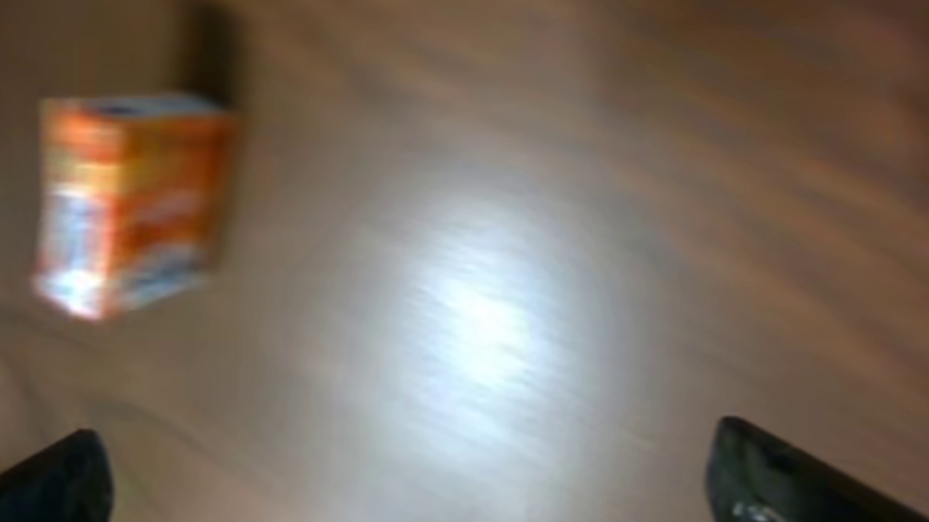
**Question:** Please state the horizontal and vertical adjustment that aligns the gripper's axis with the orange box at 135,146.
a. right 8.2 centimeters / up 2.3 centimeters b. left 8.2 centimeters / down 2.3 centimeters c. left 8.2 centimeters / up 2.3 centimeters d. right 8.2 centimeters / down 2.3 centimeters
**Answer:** c

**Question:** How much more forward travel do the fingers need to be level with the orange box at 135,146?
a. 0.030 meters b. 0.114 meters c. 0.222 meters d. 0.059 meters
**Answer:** b

